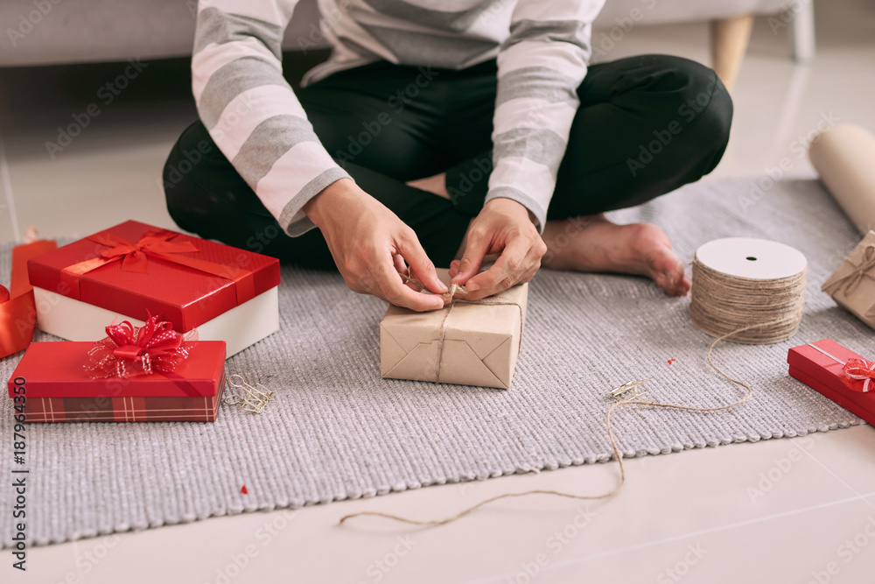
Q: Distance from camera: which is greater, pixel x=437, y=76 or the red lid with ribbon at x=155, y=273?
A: pixel x=437, y=76
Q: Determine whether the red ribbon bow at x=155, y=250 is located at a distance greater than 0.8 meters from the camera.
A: yep
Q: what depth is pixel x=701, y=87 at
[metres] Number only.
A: 1.56
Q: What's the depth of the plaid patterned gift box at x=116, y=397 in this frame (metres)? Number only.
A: 1.28
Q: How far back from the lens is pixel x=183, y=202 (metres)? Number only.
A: 1.65
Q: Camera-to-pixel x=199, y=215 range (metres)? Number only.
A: 1.65
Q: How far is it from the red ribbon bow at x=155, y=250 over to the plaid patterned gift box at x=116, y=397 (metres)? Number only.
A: 0.23
